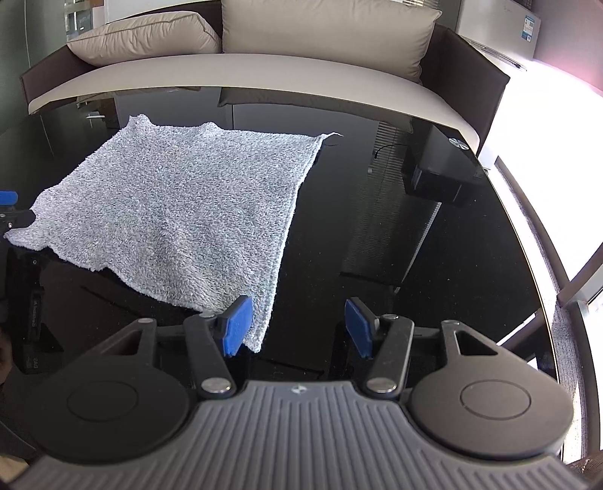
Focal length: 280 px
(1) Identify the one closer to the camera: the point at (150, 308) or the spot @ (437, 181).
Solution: The point at (150, 308) is closer.
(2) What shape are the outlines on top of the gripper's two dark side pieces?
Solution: Round or oval
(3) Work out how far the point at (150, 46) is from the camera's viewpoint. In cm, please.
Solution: Around 97.8 cm.
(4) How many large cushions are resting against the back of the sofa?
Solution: Two
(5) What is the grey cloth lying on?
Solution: The grey cloth is lying on a glossy black table.
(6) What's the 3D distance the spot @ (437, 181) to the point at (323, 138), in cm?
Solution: It comes to 15.6 cm.
